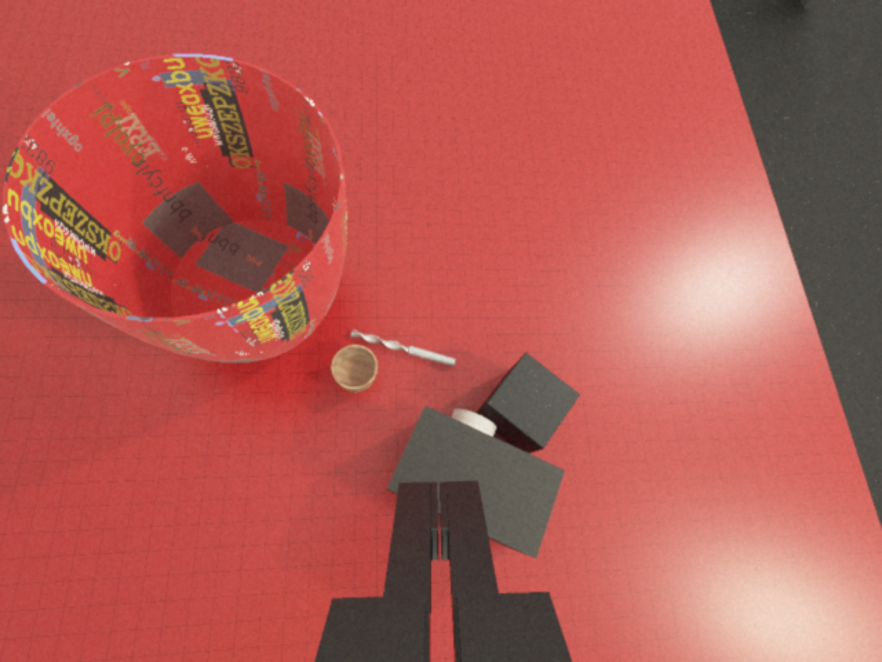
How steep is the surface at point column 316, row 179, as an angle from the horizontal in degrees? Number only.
82

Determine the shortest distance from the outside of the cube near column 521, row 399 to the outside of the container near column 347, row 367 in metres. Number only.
0.077

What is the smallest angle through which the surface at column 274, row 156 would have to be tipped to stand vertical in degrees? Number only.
8

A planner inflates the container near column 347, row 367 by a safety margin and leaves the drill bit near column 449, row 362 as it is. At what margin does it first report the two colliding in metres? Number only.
0.011

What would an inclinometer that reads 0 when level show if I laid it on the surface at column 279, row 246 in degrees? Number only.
0

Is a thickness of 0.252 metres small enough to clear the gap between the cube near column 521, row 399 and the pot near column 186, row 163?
No.

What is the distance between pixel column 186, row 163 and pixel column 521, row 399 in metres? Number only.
0.279

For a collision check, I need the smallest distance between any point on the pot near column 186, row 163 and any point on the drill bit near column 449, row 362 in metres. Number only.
0.023

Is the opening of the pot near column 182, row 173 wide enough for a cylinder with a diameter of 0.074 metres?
Yes.

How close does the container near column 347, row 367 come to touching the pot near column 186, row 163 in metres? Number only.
0.023

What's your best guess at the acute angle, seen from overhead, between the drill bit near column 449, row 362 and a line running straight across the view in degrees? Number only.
15

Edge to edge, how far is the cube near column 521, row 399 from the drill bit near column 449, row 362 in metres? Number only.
0.034

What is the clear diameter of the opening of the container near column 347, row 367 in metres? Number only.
0.030

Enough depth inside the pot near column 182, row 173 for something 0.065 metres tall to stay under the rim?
Yes.

